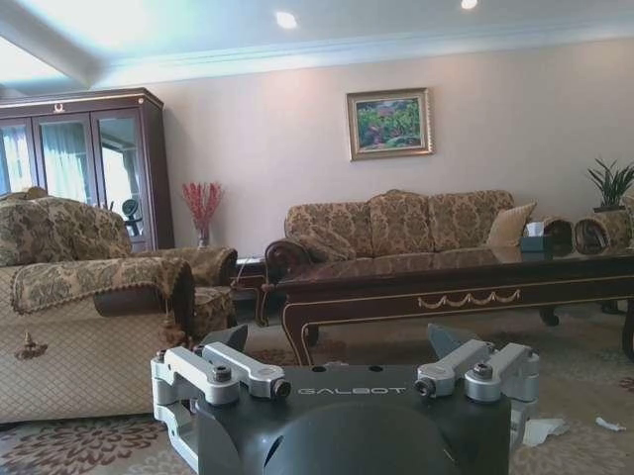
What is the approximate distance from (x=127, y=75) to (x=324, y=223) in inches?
93.64

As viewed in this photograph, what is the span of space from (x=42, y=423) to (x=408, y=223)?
2.79m

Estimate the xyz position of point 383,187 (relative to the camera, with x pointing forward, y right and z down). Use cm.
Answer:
(369.9, 61.2, -53.3)

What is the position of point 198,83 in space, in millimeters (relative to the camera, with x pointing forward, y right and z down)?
(3689, -1146, -1526)

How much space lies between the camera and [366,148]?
368.7cm

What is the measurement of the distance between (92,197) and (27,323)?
2.25 m

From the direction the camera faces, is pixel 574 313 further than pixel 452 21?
No

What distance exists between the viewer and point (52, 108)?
3.29 metres

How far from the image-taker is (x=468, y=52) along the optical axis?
3.65 meters

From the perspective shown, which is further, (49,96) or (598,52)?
(598,52)

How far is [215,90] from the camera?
145.27 inches

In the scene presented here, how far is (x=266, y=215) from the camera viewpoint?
372.3 cm

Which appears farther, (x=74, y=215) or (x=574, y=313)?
(x=574, y=313)

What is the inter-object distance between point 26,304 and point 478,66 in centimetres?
389.8

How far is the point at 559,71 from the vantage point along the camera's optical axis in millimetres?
3636

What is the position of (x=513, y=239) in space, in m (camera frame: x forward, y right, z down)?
(2.945, 1.473, -0.029)

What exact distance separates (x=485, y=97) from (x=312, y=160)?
1.74m

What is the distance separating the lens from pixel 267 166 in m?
3.71

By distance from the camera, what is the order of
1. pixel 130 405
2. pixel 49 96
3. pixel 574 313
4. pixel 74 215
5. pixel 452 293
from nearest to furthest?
pixel 130 405
pixel 452 293
pixel 74 215
pixel 574 313
pixel 49 96

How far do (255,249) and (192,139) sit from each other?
3.986 ft

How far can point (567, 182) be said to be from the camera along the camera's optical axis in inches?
143.68

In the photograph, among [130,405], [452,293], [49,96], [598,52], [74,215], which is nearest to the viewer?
[130,405]

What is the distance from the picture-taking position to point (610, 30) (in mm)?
3623
